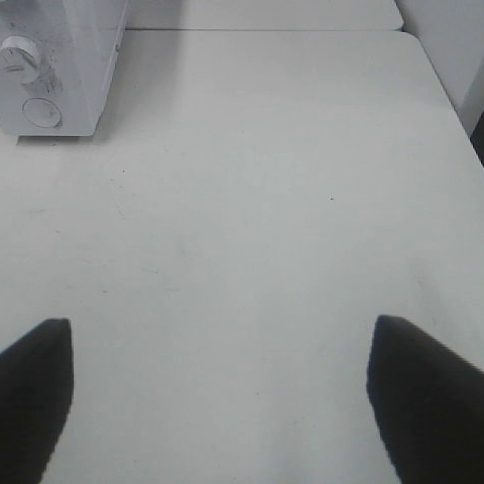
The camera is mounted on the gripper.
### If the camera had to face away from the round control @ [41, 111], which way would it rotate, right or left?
right

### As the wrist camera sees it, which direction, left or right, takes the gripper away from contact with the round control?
right

